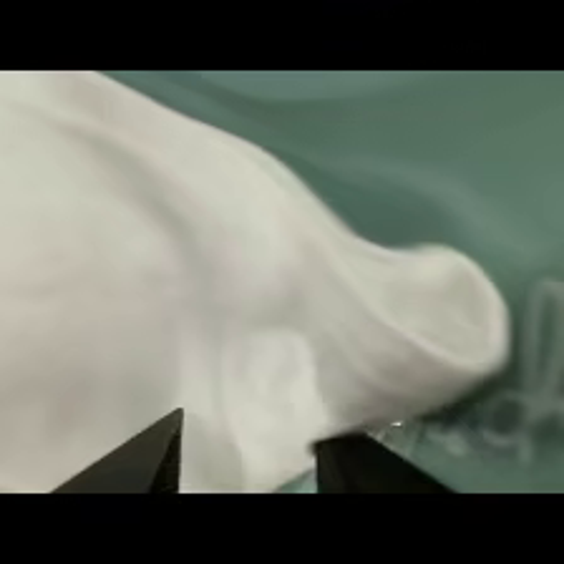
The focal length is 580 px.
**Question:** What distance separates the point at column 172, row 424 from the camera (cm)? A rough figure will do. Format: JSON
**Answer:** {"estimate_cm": 18}

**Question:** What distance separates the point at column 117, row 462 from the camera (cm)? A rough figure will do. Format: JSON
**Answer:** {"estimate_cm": 15}

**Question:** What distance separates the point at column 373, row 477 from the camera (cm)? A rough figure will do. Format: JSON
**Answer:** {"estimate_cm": 14}

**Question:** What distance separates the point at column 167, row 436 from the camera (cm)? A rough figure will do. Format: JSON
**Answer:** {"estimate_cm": 17}

